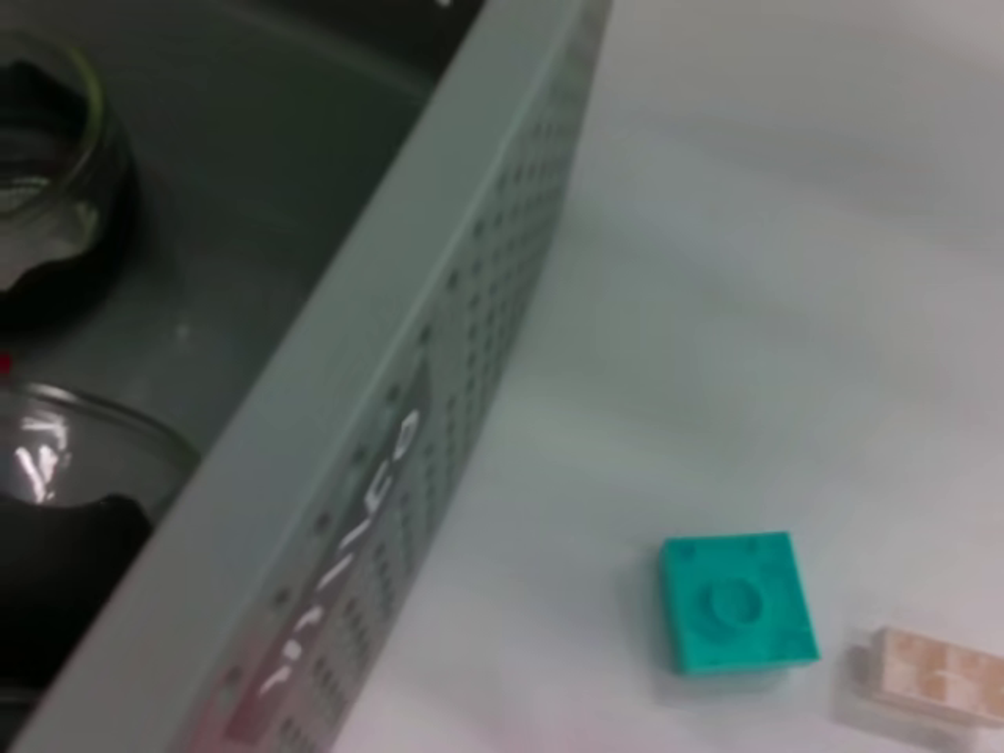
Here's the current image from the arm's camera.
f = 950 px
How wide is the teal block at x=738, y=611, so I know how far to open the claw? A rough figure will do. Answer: Looks like 3 centimeters.
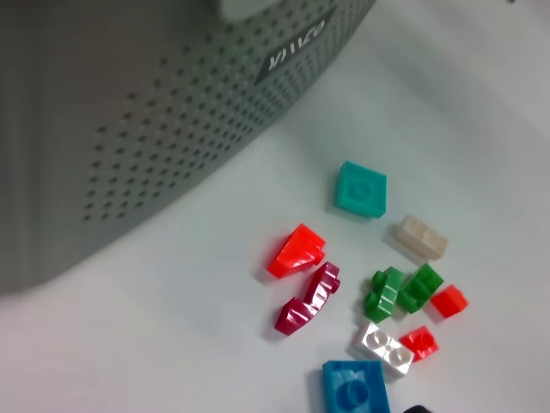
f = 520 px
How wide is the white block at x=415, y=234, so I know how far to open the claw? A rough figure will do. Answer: Looks like 2 centimeters.
